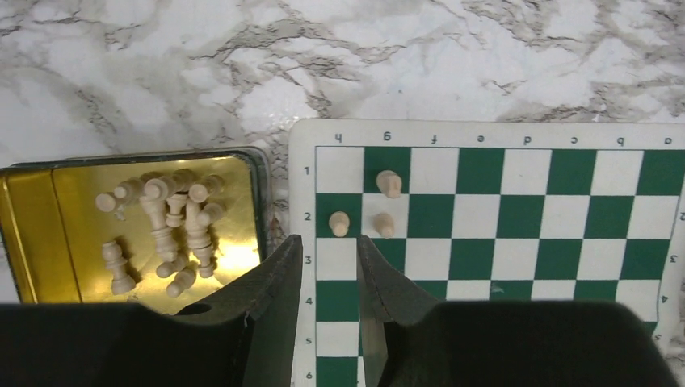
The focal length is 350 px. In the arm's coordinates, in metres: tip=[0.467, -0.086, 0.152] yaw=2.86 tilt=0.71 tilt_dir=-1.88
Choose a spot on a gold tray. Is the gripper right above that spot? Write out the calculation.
Gold tray: at (56, 227)
Where the gripper would land: (331, 195)
Gap right in the picture ≈ -0.216 m
Gap up in the picture ≈ -0.025 m
Picture right, in the arm's axes = (cos(yaw), sin(yaw)) = (cos(2.86), sin(2.86)) = (-0.961, 0.278)
Picture up, in the arm's axes = (-sin(yaw), cos(yaw)) = (-0.278, -0.961)
Move = gap right × picture right + gap up × picture up = -0.216 × (-0.961, 0.278) + (-0.025) × (-0.278, -0.961) = (0.215, -0.036) m
New position = tip + move = (0.467, -0.086) + (0.215, -0.036) = (0.682, -0.122) m
Distance to move = √(0.215² + (-0.036)²) = 0.218 m
Lined up (within 0.02 m)? 0.218 ≥ 0.02, so no
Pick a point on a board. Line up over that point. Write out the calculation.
Board: at (535, 211)
Where the gripper would land: (331, 195)
Gap right in the picture ≈ 0.167 m
Gap up in the picture ≈ -0.014 m
Picture right, in the arm's axes = (cos(yaw), sin(yaw)) = (cos(2.86), sin(2.86)) = (-0.961, 0.278)
Picture up, in the arm's axes = (-sin(yaw), cos(yaw)) = (-0.278, -0.961)
Move = gap right × picture right + gap up × picture up = 0.167 × (-0.961, 0.278) + (-0.014) × (-0.278, -0.961) = (-0.157, 0.060) m
New position = tip + move = (0.467, -0.086) + (-0.157, 0.060) = (0.310, -0.026) m
Distance to move = √((-0.157)² + 0.060²) = 0.168 m
Lined up to begin with (within 0.02 m)? 0.168 ≥ 0.02, so no
